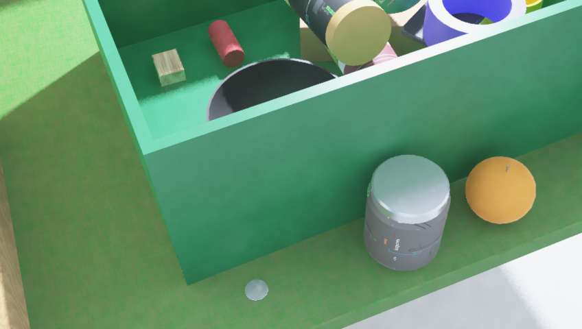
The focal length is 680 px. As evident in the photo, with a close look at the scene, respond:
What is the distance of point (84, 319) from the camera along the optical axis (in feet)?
2.280

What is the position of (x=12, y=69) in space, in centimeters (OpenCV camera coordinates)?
(-38.0, -13.0, 92.8)

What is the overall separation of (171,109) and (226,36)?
0.410ft

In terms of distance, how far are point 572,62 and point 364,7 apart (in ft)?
0.745

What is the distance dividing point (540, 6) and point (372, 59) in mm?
288

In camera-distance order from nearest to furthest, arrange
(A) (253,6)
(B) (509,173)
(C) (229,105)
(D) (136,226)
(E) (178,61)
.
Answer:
(B) (509,173)
(D) (136,226)
(C) (229,105)
(E) (178,61)
(A) (253,6)

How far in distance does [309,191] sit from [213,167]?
125 millimetres

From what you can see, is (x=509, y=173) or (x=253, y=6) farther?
(x=253, y=6)

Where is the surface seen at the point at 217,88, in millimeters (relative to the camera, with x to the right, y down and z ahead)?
(-85, -89, 790)

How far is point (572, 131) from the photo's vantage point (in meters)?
0.812

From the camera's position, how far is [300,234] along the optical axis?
731mm

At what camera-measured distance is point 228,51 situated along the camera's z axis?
887 mm

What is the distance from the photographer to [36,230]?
2.508 ft

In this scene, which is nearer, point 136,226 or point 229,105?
point 136,226

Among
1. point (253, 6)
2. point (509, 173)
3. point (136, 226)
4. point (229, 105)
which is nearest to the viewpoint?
point (509, 173)

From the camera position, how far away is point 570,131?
80.8cm

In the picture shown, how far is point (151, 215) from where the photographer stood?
771 millimetres

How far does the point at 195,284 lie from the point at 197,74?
1.021 ft

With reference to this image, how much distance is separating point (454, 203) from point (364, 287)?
0.148m

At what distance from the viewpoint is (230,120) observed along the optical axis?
0.560 m

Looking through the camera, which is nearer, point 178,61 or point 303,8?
point 303,8

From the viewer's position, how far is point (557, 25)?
0.640 metres

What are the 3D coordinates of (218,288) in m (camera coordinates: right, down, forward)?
(-0.076, 0.130, 0.711)
